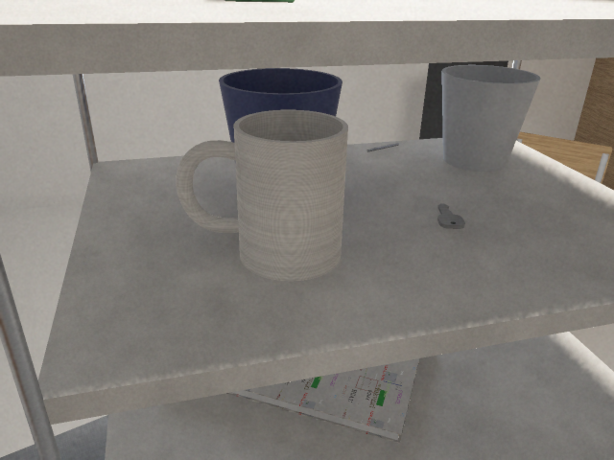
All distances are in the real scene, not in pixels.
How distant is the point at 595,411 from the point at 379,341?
274 mm

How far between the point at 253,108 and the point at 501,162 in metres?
0.255

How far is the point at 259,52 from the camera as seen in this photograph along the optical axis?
0.184 m

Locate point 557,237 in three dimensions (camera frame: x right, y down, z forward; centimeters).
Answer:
(17.9, 0.5, 37.0)

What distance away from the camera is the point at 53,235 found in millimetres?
3279

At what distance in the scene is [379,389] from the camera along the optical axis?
1.413 feet

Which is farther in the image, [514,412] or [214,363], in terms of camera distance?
[514,412]

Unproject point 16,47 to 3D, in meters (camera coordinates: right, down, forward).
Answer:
(-0.091, -0.058, 0.164)

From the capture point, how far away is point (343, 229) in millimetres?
374

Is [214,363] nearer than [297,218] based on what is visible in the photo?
Yes

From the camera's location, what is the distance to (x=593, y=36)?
21.6 centimetres

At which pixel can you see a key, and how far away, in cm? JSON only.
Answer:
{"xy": [449, 218], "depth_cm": 38.6}

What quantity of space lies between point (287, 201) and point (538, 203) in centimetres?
23.8

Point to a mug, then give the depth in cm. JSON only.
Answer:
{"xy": [279, 191], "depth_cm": 28.6}

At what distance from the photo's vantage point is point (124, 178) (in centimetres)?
45.0

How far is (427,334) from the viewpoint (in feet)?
0.891

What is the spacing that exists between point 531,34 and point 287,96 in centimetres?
16.4

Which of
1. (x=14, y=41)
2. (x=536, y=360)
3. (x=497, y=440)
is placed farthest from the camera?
(x=536, y=360)

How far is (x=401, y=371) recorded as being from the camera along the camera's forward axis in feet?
1.477
